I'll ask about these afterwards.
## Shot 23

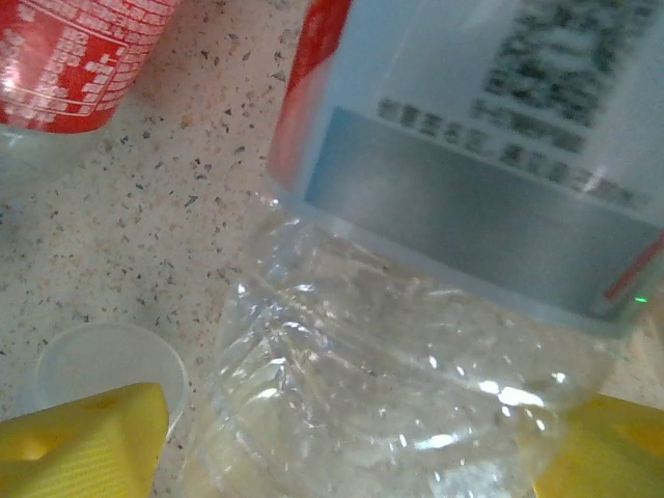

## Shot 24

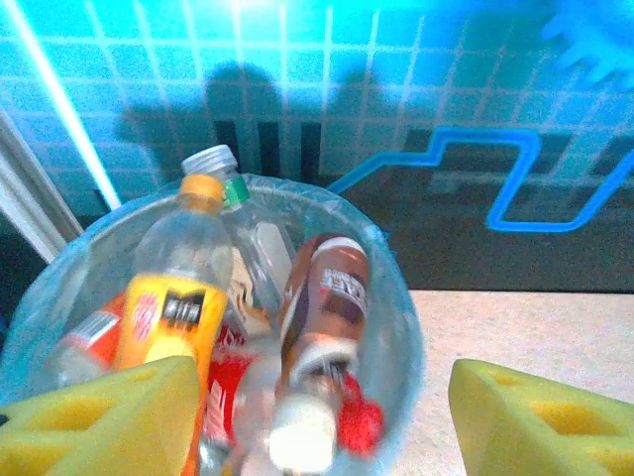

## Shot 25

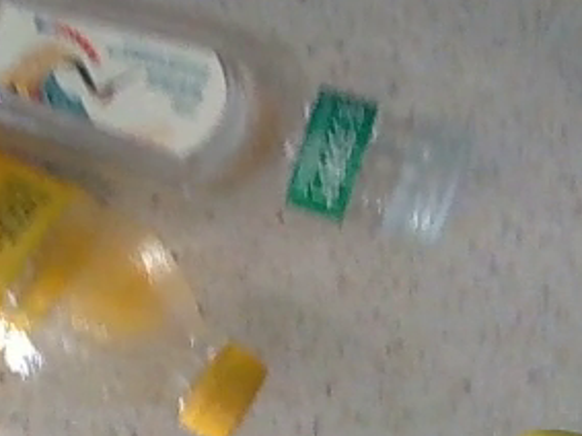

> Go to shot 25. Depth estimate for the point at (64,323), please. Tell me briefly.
Close to 258 millimetres.
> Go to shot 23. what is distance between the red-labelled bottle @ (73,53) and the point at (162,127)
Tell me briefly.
My estimate is 43 millimetres.
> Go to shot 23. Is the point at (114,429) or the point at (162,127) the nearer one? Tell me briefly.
The point at (114,429) is closer to the camera.
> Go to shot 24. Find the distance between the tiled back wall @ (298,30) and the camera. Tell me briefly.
314 millimetres, roughly.
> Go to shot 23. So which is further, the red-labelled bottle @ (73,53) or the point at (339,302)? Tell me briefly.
The point at (339,302), I'd say.
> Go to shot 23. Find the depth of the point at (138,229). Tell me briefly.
Estimated at 128 millimetres.
